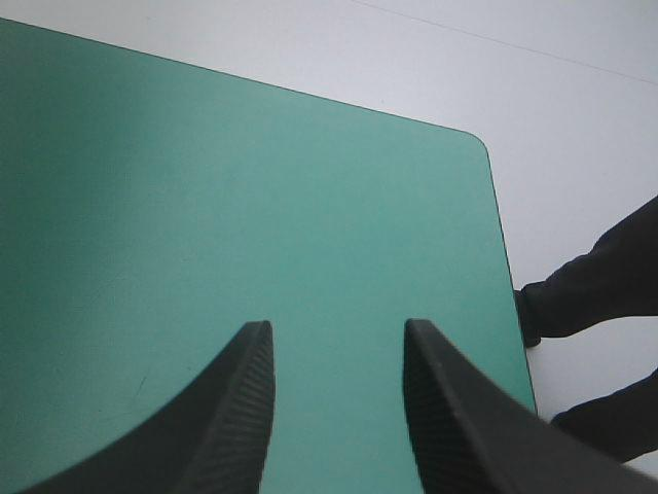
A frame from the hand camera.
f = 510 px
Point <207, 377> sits 92 mm from the camera.
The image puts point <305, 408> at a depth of 449 mm.
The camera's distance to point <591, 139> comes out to 1962 mm.
